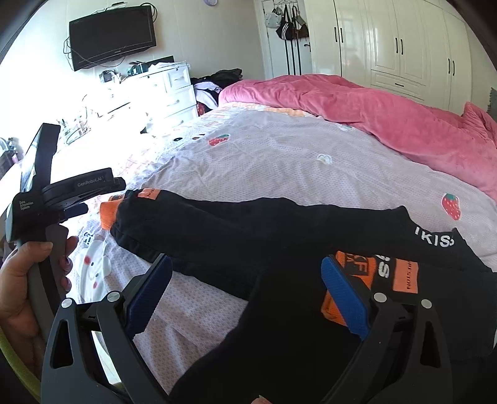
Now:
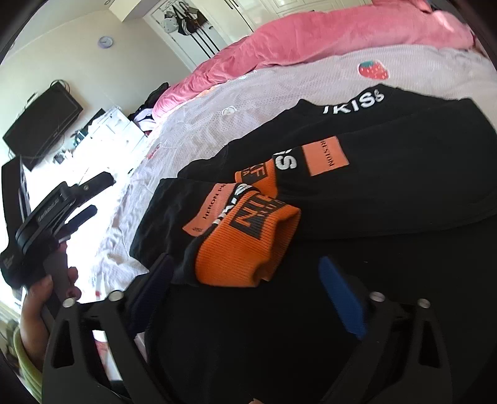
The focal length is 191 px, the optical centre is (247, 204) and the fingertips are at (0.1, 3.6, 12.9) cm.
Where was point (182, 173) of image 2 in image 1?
[267, 204]
